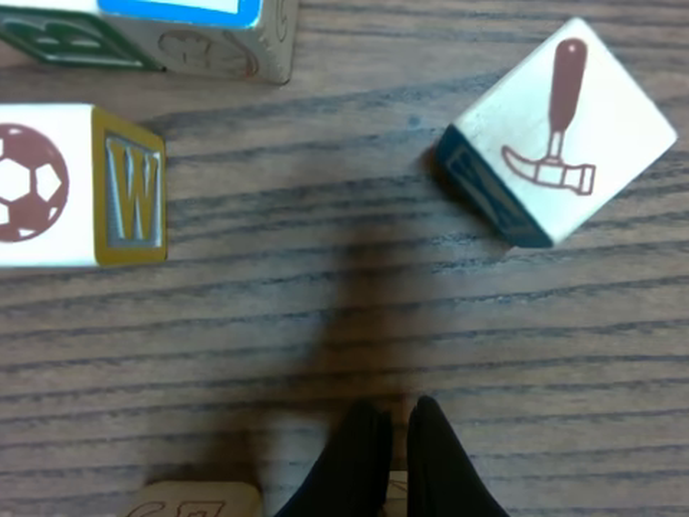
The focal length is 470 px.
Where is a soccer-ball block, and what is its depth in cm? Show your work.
Position in the image: (43, 182)
Edge pixels: (45, 105), (45, 265)
Size in pixels = 265 - 105 = 160 px
True size ≈ 2.9 cm
Depth = focal length * true size / size in pixels = 470 * 2.9 / 160 = 8.5 cm
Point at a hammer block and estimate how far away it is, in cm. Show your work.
Position in the image: (564, 130)
Edge pixels: (500, 79), (605, 202)
Size in pixels = sqrt((605 - 500)^2 + (202 - 79)^2) = 162 px
True size ≈ 2.9 cm
Depth = focal length * true size / size in pixels = 470 * 2.9 / 162 = 8.4 cm
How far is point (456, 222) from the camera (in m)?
0.11
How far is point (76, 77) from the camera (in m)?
0.11
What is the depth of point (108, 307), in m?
0.11
